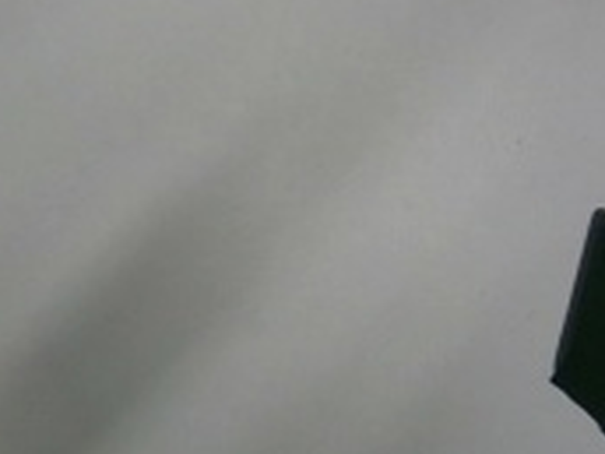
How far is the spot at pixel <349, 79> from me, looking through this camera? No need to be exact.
7 in
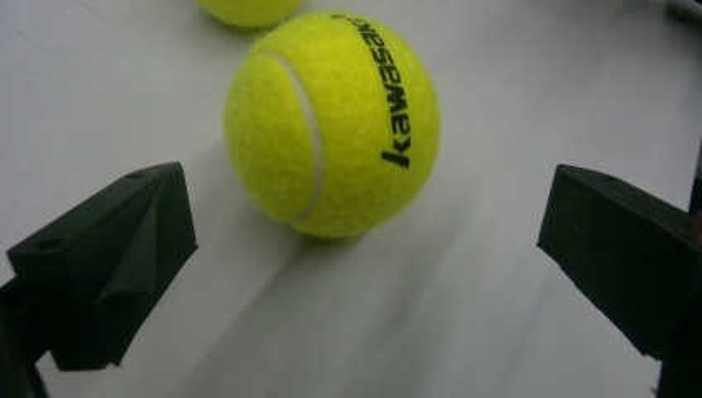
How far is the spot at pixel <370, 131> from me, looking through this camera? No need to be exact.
3 in
